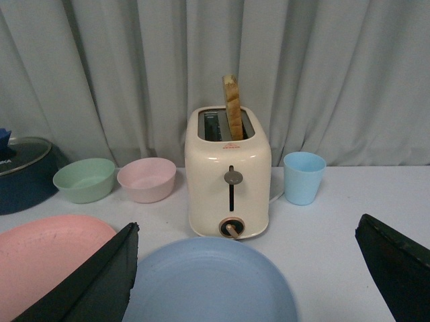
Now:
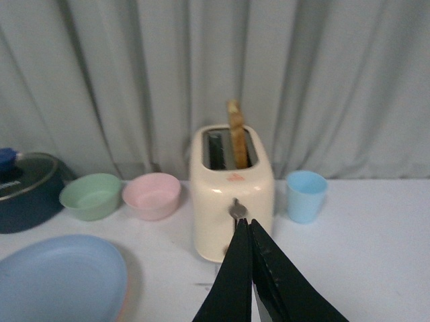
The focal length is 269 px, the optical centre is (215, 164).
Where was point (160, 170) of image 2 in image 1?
[156, 155]
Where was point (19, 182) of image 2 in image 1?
[11, 162]
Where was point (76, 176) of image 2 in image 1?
[71, 161]
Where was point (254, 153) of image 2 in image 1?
[251, 128]
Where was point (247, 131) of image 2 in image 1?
[244, 110]
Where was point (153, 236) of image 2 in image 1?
[147, 217]
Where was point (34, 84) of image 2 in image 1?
[30, 62]
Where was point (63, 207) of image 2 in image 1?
[56, 190]
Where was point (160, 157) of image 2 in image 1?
[156, 142]
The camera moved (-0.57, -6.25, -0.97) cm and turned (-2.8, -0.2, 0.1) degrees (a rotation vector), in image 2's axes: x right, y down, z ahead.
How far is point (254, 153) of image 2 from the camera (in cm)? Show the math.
Match in image 1: (251, 128)
Lens distortion: small
Without the rotation = (251, 128) rotated by (2.8, 0.2, -0.1) degrees = (252, 114)
Parallax in y = 114 − 153 = -39 px
Pixels from centre = 114 − 164 = -50 px
Depth = (focal length × move down − pixels from centre × move ahead) ÷ parallax = (269 × (-6.25) − (-50) × (-0.97)) ÷ (-39) = (-1681.25 − 48.5) ÷ (-39) = -1729.75 ÷ (-39) = 44.4 cm
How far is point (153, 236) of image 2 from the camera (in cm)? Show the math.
Match in image 1: (147, 217)
Lens distortion: small
Without the rotation = (147, 217) rotated by (2.8, 0.2, -0.1) degrees = (149, 204)
Parallax in y = 204 − 236 = -32 px
Pixels from centre = 204 − 164 = 40 px
Depth = (focal length × move down − pixels from centre × move ahead) ÷ parallax = (269 × (-6.25) − 40 × (-0.97)) ÷ (-32) = (-1681.25 − (-38.8)) ÷ (-32) = -1642.45 ÷ (-32) = 51.3 cm
